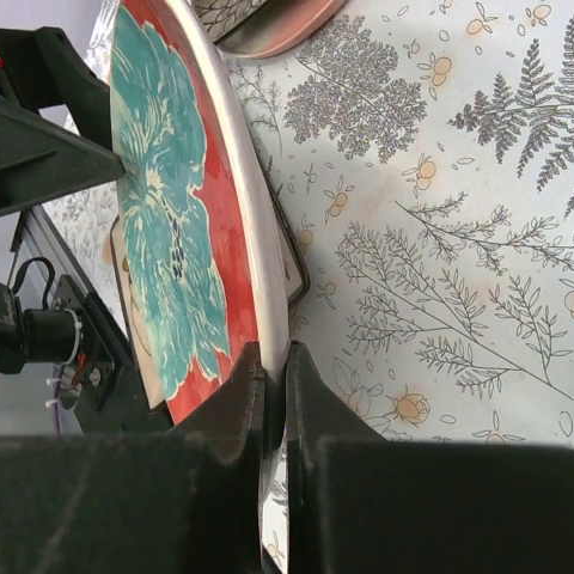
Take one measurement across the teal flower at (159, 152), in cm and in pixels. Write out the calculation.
True size: about 16.4 cm
Edges: (144, 24), (187, 373)
Size in the image = sqrt((187 - 144)^2 + (373 - 24)^2) = 352 px
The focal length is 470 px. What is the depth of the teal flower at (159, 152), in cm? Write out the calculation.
Depth = focal length * true size / size in the image = 470 * 16.4 / 352 = 21.9 cm
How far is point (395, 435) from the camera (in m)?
0.264
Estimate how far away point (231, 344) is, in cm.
19.9
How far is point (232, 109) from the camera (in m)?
0.111
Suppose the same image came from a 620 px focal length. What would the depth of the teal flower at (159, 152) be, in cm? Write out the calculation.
Depth = focal length * true size / size in the image = 620 * 16.4 / 352 = 28.9 cm
